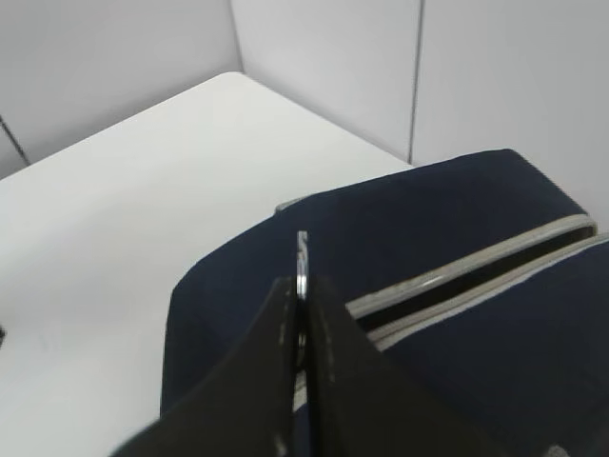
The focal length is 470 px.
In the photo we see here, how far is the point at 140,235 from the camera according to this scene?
1.889 ft

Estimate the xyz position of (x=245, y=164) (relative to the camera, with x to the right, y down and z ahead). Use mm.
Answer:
(-86, -66, 654)

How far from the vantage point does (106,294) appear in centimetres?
51.2

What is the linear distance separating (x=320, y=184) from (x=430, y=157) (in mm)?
140

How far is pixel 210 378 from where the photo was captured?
0.08 metres

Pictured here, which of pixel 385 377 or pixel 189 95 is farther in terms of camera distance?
pixel 189 95

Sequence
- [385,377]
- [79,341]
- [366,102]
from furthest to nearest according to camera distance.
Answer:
[366,102], [79,341], [385,377]

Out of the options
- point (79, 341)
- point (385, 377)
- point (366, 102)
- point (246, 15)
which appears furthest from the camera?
point (246, 15)

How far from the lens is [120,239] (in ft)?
1.89

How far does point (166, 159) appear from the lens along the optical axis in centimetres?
69.3

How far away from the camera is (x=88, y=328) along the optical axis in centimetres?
48.1

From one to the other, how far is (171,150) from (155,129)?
0.08 metres

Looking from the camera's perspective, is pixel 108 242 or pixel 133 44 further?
pixel 133 44

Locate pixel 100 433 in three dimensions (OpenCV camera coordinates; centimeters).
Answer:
(-17.3, 18.7, 39.5)

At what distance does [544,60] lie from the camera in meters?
0.40

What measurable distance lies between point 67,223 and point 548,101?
1.883 feet

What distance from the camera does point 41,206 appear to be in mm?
653

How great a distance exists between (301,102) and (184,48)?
237 millimetres

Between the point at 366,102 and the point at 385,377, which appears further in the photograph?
the point at 366,102

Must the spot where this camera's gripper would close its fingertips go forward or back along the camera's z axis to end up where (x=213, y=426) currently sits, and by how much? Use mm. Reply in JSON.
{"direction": "back", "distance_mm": 59}

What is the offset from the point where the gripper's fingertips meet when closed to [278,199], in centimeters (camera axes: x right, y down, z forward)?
(-3.4, -4.0, 46.5)

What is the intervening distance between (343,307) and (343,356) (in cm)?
1.9

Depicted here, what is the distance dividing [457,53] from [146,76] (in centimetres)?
55.0

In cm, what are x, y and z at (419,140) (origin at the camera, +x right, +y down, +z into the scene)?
(13.8, -8.7, 57.4)

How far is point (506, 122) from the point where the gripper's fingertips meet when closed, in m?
0.40

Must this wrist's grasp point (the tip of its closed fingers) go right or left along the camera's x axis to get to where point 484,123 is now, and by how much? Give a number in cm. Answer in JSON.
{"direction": "right", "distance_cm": 18.3}

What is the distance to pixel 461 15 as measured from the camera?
44.2 centimetres
